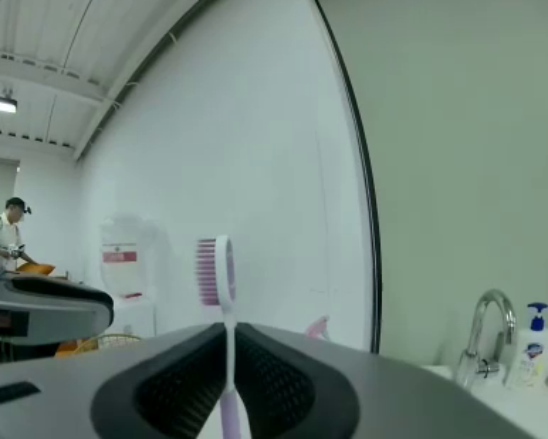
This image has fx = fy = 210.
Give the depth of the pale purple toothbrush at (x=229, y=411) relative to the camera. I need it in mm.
97
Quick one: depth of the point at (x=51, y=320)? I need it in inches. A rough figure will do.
4
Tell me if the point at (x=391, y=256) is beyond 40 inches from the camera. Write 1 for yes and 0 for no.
0
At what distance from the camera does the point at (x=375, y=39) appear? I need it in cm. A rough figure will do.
69
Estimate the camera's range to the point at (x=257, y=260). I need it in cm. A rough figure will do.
73
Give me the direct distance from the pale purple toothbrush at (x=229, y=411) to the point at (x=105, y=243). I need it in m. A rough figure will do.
1.26
